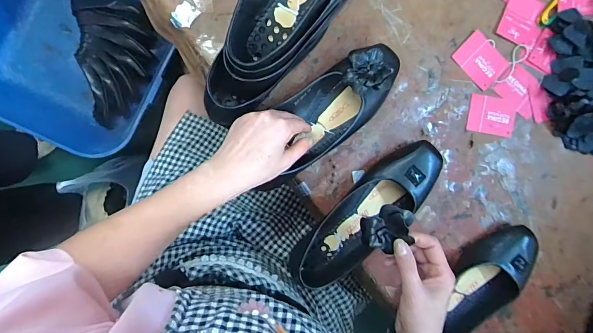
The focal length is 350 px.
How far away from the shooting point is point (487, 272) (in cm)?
54.4

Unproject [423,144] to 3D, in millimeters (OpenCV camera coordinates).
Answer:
(178, -30, 490)

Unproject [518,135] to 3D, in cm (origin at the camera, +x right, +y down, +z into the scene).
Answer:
(34.5, -4.8, 54.3)

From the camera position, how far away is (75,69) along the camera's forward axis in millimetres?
1136

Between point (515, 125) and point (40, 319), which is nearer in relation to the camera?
point (40, 319)

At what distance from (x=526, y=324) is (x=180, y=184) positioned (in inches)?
22.77

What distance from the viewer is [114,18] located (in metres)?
1.041

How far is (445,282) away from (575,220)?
13.29 inches

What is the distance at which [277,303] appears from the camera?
37.1cm

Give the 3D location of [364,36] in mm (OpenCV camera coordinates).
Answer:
(99, -188, 508)

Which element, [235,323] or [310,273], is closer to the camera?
[235,323]

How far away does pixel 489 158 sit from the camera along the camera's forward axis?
53.6cm

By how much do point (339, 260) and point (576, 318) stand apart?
16.48 inches

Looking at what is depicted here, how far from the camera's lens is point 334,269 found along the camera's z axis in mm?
516

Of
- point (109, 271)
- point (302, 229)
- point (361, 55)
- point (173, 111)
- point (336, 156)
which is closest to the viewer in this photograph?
point (109, 271)

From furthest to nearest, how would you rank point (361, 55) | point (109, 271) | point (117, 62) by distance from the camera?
point (117, 62) > point (361, 55) > point (109, 271)

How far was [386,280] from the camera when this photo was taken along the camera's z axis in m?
0.527

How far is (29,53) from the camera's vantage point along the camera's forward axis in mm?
1117

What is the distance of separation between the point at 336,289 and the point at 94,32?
101.4cm

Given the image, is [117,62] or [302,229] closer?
[302,229]

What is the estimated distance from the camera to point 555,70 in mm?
523

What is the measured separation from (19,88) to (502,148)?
1.334 m

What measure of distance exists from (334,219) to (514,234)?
10.91 inches
